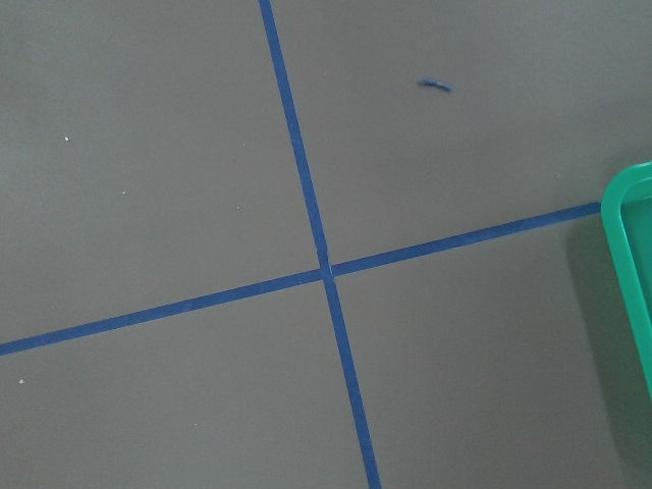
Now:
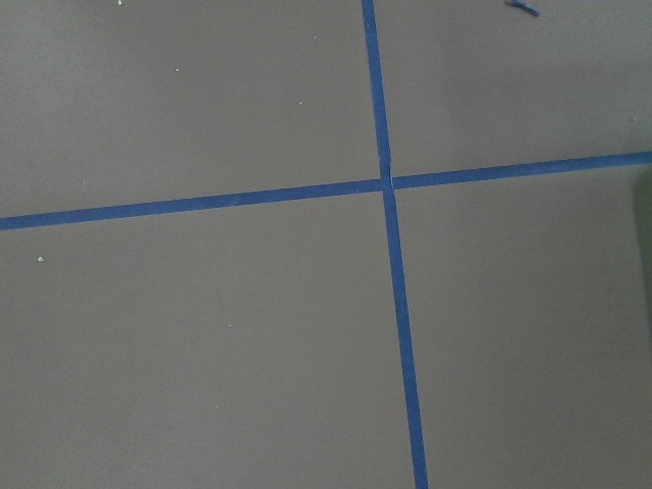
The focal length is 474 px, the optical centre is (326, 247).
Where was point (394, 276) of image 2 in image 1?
[344, 360]
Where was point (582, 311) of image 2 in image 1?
[531, 373]
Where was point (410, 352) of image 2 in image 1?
[367, 433]
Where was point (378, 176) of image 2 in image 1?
[317, 266]
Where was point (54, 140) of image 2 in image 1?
[23, 271]
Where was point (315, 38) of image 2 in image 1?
[244, 144]
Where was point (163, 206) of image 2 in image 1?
[124, 319]
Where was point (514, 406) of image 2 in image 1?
[476, 475]
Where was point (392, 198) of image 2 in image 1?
[333, 285]
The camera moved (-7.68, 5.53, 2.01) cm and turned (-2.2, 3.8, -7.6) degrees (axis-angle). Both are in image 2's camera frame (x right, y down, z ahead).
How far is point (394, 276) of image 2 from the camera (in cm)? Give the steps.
Same point in image 1: (344, 360)
Lens distortion: small
With the camera's turn undone = (344, 360) rotated by (2.2, -3.8, 7.6) degrees = (299, 340)
Disparity in x = 299 - 394 = -95 px
Pixels from centre = 299 - 326 = -27 px
Depth = (focal length × move right - pixels from centre × move ahead) / disparity = (474 × (-7.68) - (-27) × 2.01) / (-95) = (-3640.32 - (-54.27)) / (-95) = -3586.05 / (-95) = 37.7 cm
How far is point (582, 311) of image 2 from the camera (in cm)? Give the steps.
Same point in image 1: (531, 373)
Lens distortion: small
With the camera's turn undone = (531, 373) rotated by (2.2, -3.8, 7.6) degrees = (476, 374)
Disparity in x = 476 - 582 = -106 px
Pixels from centre = 476 - 326 = 150 px
Depth = (focal length × move right - pixels from centre × move ahead) / disparity = (474 × (-7.68) - 150 × 2.01) / (-106) = (-3640.32 - 301.5) / (-106) = -3941.82 / (-106) = 37.2 cm
